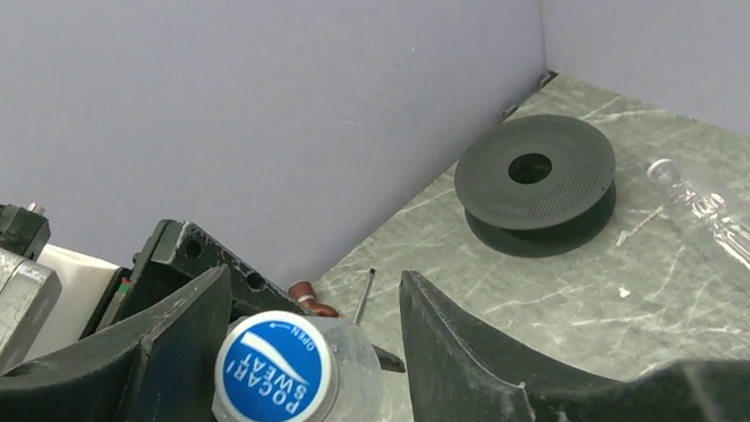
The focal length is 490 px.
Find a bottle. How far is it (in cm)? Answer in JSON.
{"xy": [748, 247], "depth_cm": 49.6}
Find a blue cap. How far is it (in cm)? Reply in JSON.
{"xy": [274, 360], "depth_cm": 11.9}
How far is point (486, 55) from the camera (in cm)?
76.4
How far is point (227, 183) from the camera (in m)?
0.643
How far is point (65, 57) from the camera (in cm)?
49.0
